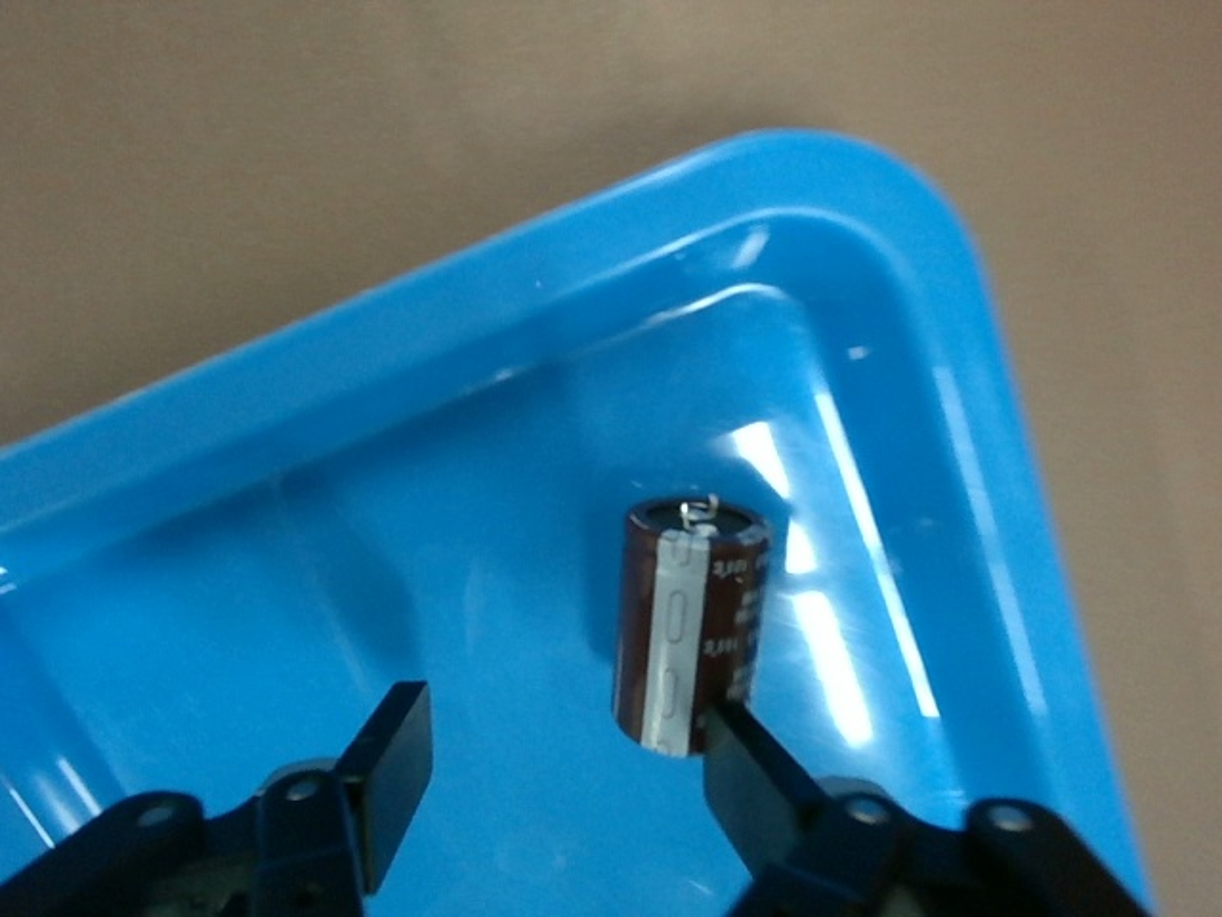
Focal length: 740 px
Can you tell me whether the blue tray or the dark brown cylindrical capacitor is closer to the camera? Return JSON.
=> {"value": "dark brown cylindrical capacitor"}
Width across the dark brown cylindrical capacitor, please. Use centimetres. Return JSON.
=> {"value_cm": 2.7}
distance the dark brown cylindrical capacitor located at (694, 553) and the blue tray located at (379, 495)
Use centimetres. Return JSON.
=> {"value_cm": 7.0}
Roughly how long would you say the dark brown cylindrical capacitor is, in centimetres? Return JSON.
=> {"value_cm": 5.1}
